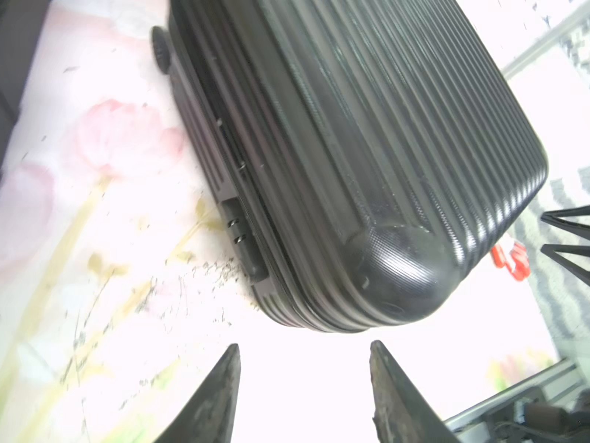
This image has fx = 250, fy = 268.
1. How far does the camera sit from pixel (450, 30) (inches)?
Its depth is about 9.6 in.
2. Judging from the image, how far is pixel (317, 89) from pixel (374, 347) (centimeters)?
~12.6 cm
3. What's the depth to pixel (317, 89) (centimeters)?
It's about 14.1 cm away.
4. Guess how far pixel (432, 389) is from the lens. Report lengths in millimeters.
It's 359 mm away.
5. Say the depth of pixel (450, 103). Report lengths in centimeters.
It's 19.4 cm away.
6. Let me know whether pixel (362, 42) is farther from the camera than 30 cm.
No.
